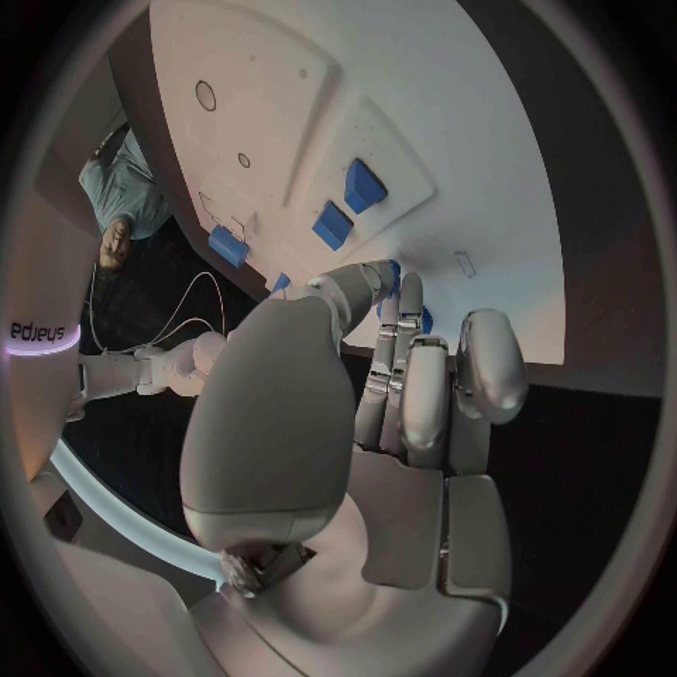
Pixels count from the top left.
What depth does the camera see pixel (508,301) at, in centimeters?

Roughly 10.8 cm

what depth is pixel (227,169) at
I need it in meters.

Roughly 0.128 m

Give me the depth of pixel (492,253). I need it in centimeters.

Roughly 9.0 cm

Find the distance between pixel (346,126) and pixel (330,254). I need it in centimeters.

Roughly 10.1 cm

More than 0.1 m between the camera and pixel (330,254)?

Yes

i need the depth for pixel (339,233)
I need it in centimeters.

Roughly 11.6 cm

